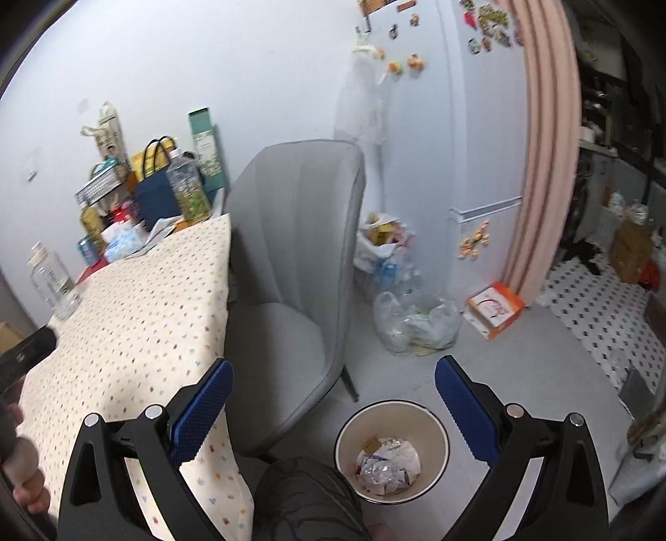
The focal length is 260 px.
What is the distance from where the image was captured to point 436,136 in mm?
716

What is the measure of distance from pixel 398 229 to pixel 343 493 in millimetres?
1082

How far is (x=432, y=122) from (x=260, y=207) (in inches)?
25.12

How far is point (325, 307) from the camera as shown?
0.552 meters

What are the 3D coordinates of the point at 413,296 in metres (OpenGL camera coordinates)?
(0.330, -0.045, -1.011)

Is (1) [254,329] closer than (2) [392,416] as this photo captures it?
No

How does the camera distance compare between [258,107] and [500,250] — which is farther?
[500,250]

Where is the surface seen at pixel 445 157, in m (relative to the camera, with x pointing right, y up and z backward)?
(0.379, 0.432, -0.730)

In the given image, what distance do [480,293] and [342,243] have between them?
99.4 cm

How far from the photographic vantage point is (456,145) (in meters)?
0.657

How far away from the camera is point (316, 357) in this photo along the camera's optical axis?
61.6 centimetres

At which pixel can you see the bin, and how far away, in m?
(438, 425), 0.455 m

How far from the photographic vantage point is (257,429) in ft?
1.602

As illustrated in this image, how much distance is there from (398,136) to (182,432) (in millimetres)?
1113

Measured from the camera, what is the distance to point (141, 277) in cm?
47.0

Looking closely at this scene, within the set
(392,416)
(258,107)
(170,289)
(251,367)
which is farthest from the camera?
(258,107)

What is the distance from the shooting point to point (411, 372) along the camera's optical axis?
39.05 inches

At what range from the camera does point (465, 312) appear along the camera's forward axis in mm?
1146
